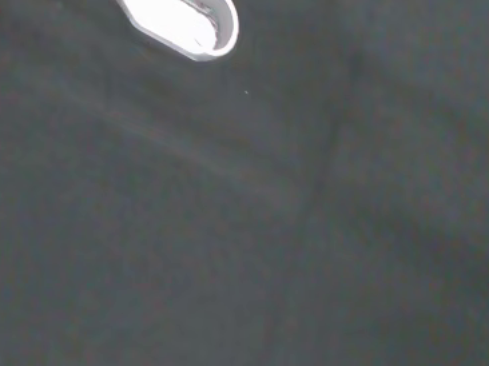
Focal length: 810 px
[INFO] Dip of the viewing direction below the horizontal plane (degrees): 60
